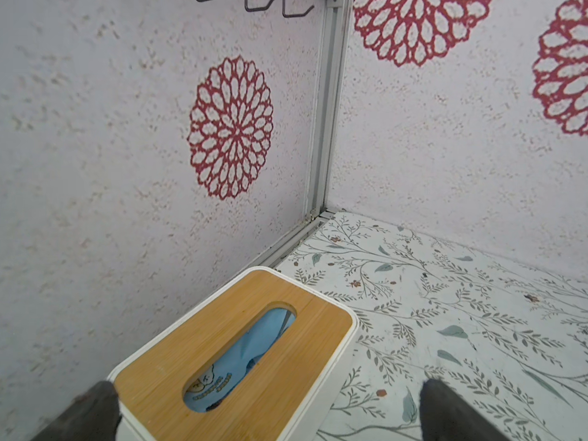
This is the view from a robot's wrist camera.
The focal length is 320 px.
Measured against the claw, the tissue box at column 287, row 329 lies right.
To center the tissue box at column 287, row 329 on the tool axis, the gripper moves 1 cm right and 11 cm down.
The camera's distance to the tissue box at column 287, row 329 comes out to 27 cm.
